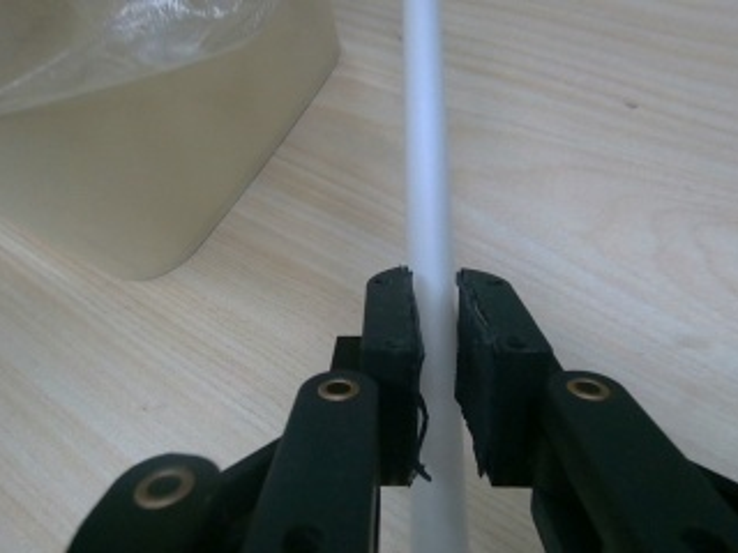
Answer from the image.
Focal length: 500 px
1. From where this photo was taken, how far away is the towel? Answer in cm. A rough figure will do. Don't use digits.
Not in view
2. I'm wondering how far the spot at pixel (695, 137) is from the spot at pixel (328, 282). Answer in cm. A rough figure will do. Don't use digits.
Fourteen centimetres
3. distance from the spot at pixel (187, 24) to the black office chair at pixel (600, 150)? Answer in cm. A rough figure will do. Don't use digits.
Not in this picture
